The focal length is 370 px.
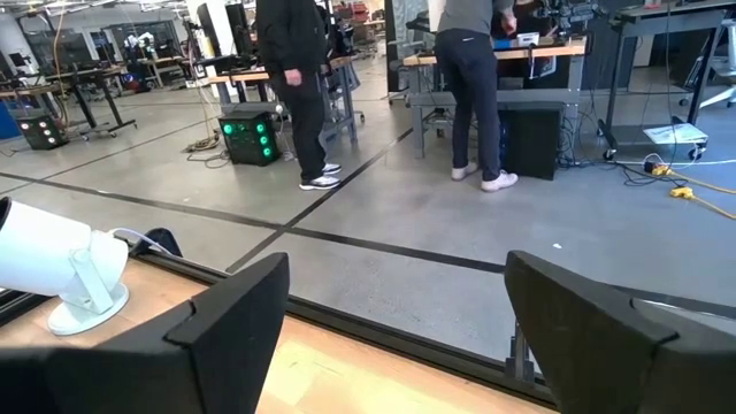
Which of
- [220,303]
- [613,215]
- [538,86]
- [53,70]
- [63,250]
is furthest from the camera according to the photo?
[53,70]

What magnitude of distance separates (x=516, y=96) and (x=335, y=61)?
1709mm

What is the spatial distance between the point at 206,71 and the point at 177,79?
8.867ft

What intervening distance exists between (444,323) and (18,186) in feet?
16.021

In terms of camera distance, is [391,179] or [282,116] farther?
[282,116]

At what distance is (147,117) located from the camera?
5.785 m

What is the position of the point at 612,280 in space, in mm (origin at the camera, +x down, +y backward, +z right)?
(335, -1663, 1106)

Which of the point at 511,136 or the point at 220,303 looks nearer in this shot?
the point at 220,303

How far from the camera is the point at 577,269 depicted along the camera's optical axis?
1753mm

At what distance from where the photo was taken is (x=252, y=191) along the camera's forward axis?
10.249 feet

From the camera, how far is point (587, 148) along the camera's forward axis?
9.482 ft

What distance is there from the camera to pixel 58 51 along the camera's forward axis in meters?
4.978

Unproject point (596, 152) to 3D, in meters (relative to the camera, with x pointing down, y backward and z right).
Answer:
(-0.406, -2.826, 1.754)

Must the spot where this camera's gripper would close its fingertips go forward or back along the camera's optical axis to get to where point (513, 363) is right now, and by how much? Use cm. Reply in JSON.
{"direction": "forward", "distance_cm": 24.5}

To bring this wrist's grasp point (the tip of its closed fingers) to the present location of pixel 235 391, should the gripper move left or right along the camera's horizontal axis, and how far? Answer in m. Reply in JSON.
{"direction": "left", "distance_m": 0.037}

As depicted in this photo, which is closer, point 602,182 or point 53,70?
point 602,182

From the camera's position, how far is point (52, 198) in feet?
11.731

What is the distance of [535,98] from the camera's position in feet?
8.461

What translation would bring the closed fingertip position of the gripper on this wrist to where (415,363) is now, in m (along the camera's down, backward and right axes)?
(0.152, -0.292, 0.043)

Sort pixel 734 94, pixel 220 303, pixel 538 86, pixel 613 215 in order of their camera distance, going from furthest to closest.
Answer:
1. pixel 734 94
2. pixel 538 86
3. pixel 613 215
4. pixel 220 303

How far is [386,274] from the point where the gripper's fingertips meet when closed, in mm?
1839

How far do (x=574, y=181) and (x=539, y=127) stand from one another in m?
0.440

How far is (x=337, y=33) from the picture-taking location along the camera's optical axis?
3.567 m

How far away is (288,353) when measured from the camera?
439 mm

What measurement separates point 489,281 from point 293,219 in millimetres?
1390

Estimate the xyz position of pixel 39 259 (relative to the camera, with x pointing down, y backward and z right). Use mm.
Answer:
(68, -464, -411)

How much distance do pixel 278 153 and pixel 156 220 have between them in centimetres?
136.4
